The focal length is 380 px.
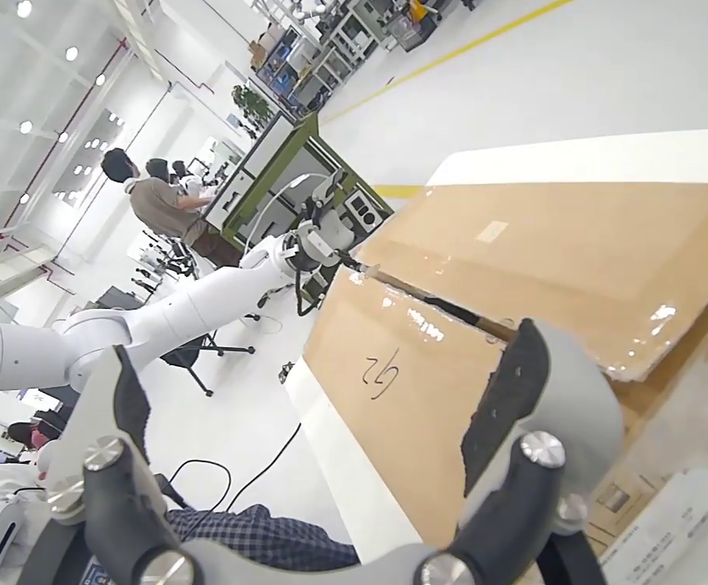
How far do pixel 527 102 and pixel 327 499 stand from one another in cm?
202.3

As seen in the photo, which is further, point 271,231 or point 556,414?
point 271,231

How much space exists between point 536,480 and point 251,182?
1.999 m

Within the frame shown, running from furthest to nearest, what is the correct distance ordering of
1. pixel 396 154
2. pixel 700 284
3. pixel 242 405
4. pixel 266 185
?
1. pixel 396 154
2. pixel 242 405
3. pixel 266 185
4. pixel 700 284

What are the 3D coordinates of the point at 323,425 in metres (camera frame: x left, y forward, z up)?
(0.054, 0.621, -0.224)

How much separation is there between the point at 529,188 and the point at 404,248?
13.1cm

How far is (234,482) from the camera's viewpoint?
1.769m

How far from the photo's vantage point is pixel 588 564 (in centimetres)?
6.8

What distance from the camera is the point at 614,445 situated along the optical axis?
0.244ft

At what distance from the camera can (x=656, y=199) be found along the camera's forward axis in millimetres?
207

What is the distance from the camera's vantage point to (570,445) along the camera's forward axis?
0.251 feet

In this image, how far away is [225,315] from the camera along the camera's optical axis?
1.859ft

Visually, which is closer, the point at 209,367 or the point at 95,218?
the point at 209,367

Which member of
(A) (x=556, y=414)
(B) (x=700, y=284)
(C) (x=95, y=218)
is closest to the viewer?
(A) (x=556, y=414)

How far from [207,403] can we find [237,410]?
54.0cm

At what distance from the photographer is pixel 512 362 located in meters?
0.095

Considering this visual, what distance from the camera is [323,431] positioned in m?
0.612

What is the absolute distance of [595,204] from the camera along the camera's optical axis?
23.8cm

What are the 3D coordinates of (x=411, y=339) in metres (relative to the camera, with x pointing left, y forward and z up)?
(-0.045, 0.305, -0.038)

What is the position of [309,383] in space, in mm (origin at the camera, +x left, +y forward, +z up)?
(92, 718, -176)

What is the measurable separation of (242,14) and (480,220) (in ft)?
20.095

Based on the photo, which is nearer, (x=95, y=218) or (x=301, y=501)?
(x=301, y=501)

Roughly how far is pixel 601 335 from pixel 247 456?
1.959 meters
